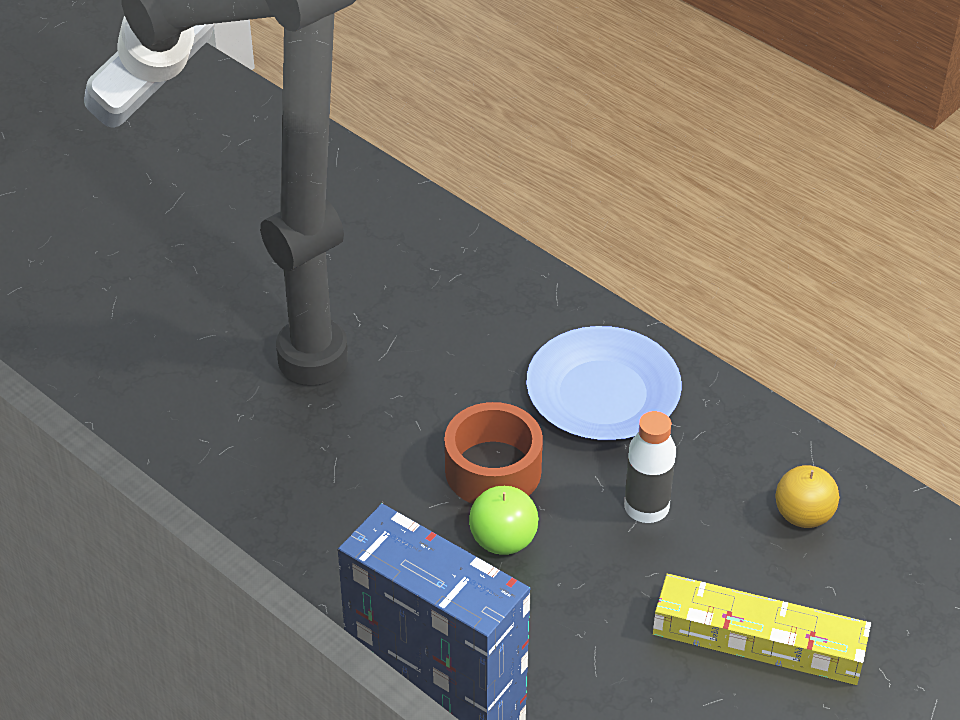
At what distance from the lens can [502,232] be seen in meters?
2.17

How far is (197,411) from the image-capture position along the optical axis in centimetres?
198.1

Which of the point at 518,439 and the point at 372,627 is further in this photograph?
the point at 518,439

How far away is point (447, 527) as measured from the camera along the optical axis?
6.158 ft

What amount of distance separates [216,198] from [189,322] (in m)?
0.20

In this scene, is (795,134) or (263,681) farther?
(795,134)

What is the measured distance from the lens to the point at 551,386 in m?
1.99

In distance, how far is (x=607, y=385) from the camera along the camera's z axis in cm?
200.2

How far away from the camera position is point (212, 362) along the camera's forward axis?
2.03m

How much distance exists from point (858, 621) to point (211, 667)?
73.2 cm

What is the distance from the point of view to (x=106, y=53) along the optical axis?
7.842 ft

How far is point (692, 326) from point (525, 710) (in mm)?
1344

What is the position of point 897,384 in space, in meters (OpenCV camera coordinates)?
(0.621, 0.036, 2.871)

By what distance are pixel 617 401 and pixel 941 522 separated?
34.6 cm

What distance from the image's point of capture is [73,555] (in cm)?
130.8

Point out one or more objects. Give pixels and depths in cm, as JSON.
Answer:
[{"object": "bottle", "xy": [650, 469], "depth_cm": 182.4}, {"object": "box", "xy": [437, 616], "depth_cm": 155.5}]

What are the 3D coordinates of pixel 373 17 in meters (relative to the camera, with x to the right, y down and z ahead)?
(-0.193, -0.620, 3.490)

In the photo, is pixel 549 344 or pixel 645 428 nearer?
pixel 645 428
